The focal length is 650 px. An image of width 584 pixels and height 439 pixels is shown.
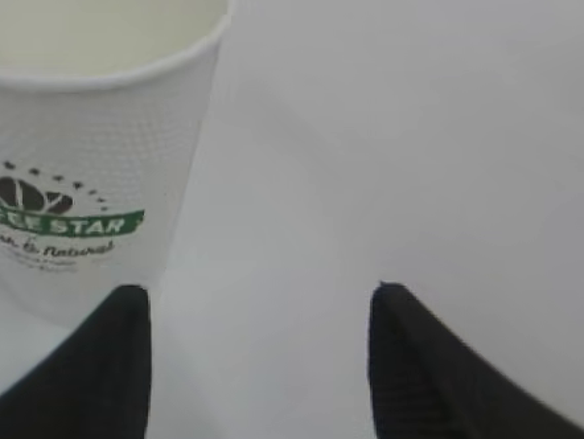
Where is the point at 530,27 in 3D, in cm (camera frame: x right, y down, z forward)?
(17.3, -14.1, 47.7)

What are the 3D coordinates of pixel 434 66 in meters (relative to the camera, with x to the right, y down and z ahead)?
(0.091, -0.098, 0.418)

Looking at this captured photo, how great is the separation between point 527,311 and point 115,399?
0.239 m

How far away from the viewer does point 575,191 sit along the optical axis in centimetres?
36.3

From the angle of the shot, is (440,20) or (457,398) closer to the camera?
(457,398)

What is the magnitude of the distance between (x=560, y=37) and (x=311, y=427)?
1.192ft

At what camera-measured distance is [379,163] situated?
340 mm

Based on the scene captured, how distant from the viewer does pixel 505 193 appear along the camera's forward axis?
1.138ft

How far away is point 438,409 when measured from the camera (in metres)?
0.086

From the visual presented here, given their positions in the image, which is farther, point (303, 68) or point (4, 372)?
point (303, 68)

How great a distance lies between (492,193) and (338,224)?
3.61 inches

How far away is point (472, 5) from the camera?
0.485m

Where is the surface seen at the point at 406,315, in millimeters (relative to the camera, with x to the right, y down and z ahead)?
(18, 15, 104)

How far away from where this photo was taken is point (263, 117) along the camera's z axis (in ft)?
1.131

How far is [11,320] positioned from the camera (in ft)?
0.818

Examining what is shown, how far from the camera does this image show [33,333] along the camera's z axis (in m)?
0.247

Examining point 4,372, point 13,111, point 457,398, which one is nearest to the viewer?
point 457,398

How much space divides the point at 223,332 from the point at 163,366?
1.07 inches

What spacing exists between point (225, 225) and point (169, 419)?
9.1 centimetres

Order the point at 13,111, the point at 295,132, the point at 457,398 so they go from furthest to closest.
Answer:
the point at 295,132 → the point at 13,111 → the point at 457,398

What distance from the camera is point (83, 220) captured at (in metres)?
0.199

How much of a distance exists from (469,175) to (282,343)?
15.3cm

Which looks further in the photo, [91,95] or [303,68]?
[303,68]
